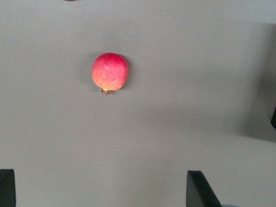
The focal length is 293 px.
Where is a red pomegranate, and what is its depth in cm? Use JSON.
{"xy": [110, 73], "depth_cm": 58.3}
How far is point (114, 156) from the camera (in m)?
0.689
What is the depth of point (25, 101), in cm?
68.2
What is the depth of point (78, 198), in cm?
71.6
